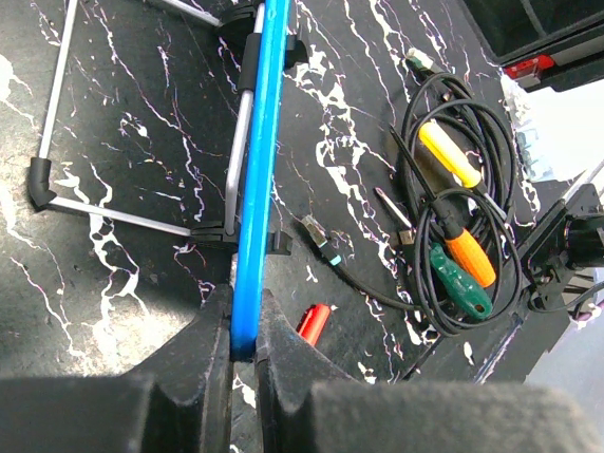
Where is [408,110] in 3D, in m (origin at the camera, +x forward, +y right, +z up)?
(0.421, 0.093, 0.103)

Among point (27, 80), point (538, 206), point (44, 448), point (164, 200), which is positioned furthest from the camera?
point (538, 206)

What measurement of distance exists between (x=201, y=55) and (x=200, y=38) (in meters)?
0.01

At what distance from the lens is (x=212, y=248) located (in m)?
0.31

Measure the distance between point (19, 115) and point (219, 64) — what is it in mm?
140

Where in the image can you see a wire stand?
[39,186]

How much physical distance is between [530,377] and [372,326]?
10.03 inches

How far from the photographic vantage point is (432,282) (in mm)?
415

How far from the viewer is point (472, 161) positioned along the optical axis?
0.50 meters

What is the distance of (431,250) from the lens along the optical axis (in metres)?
0.42

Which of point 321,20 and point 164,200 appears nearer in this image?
point 164,200

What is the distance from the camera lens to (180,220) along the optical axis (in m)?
0.29

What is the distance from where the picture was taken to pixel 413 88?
452mm

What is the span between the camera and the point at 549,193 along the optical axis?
58.9 centimetres

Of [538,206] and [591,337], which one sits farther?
[591,337]

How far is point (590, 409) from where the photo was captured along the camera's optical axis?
0.61 m

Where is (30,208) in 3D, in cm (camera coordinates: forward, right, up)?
(24.0, -15.3, 1.0)

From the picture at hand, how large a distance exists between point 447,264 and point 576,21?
10.20 inches
